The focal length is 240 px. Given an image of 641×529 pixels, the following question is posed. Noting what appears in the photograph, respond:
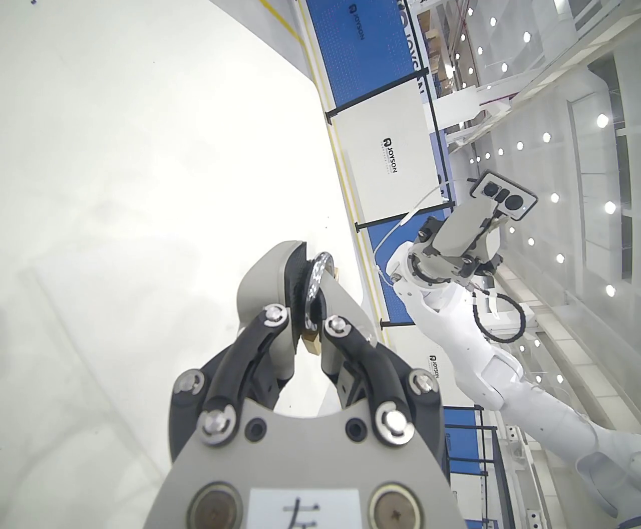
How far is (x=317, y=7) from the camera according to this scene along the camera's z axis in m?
2.56

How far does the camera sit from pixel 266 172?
333 mm

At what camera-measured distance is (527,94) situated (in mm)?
4077

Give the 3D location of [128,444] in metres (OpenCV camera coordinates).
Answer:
(-0.119, 0.117, 0.145)

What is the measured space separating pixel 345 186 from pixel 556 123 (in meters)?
4.33

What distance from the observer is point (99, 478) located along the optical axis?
127 millimetres

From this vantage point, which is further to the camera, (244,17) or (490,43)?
(490,43)

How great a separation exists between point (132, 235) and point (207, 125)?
0.15m

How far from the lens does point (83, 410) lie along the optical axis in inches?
5.03

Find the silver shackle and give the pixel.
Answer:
[317, 280]

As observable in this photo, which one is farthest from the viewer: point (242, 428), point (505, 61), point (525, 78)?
point (505, 61)

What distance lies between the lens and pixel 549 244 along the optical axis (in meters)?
4.68

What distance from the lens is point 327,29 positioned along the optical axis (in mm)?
2619

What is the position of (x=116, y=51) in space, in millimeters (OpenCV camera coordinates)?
(-149, -163, 165)

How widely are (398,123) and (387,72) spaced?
1.853ft

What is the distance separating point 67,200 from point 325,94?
11.449 feet

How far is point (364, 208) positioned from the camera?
3.23m

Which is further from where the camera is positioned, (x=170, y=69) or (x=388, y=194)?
(x=388, y=194)
